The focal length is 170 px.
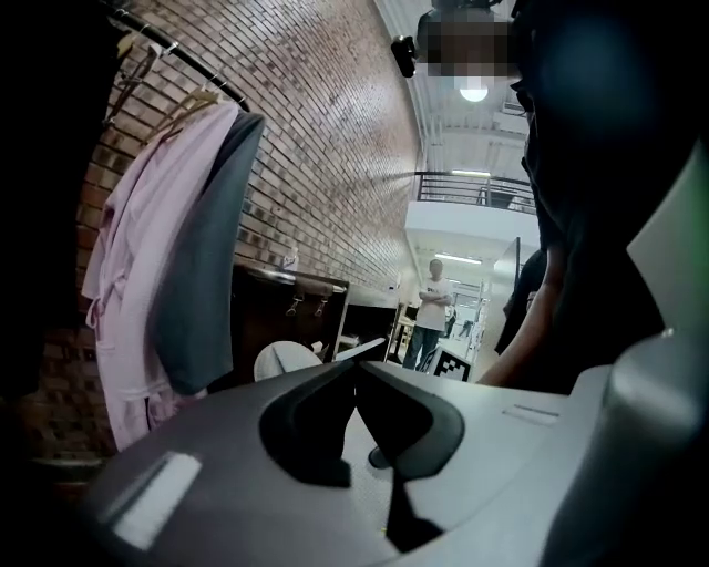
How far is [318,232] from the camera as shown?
3.486ft

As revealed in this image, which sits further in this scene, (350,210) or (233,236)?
(350,210)

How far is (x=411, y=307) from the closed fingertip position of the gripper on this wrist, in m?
5.407

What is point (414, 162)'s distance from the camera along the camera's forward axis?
10.112ft

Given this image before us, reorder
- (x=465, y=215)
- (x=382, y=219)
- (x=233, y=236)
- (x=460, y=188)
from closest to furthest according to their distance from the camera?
(x=233, y=236) < (x=382, y=219) < (x=465, y=215) < (x=460, y=188)

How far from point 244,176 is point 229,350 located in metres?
0.303

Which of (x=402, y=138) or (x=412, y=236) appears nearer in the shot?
(x=402, y=138)

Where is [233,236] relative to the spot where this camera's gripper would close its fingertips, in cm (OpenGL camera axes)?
(-20.2, 12.8, -12.0)

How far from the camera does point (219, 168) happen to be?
0.185 metres

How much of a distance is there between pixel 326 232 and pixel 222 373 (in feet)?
3.406

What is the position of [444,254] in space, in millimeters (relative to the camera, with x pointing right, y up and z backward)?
(2333, 743, -3965)

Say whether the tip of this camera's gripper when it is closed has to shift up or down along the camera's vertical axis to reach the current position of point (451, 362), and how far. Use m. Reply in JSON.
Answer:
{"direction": "down", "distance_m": 0.060}

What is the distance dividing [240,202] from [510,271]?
1922 mm

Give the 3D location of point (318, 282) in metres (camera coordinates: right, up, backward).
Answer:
(-0.099, 0.000, -0.458)

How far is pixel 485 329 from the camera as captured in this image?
69.05 inches

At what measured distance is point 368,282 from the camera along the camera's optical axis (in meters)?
2.013

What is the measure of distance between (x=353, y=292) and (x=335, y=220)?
77.7 centimetres

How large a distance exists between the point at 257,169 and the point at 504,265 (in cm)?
220.3

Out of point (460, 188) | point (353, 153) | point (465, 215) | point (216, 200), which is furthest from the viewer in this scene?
point (460, 188)

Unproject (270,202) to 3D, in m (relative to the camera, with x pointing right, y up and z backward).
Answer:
(-0.400, 0.390, -0.711)

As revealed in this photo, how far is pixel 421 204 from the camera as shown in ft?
9.732

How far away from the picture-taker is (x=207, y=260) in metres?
0.199

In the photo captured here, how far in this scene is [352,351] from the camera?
77.2cm

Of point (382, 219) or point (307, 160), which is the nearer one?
point (307, 160)

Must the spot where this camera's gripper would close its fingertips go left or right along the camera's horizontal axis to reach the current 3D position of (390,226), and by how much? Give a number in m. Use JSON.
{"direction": "right", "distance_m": 0.524}

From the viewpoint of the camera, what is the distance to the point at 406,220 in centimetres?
305.9

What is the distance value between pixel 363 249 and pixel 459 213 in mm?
2252
